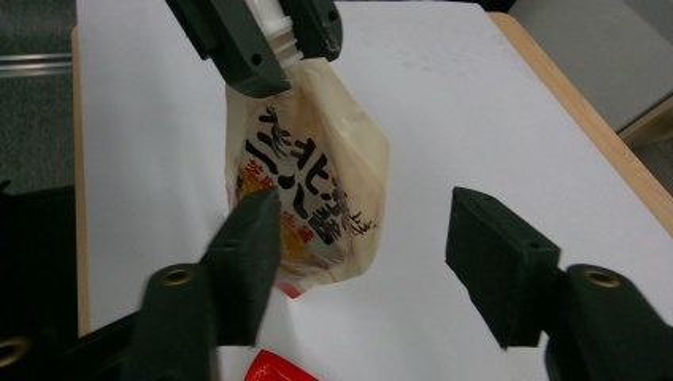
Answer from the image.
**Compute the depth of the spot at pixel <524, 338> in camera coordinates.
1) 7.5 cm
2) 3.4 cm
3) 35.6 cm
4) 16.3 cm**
1)

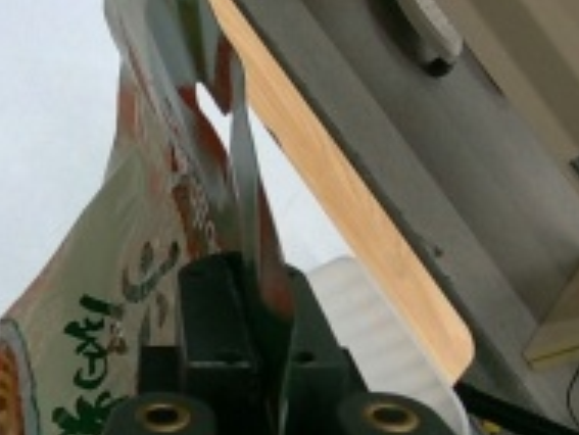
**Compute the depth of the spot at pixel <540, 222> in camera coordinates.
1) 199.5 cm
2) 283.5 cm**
1)

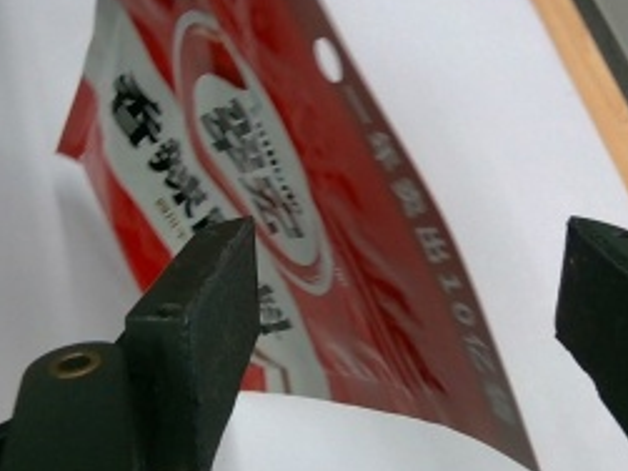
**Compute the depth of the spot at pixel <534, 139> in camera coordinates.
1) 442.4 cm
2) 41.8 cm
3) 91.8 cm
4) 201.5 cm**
2)

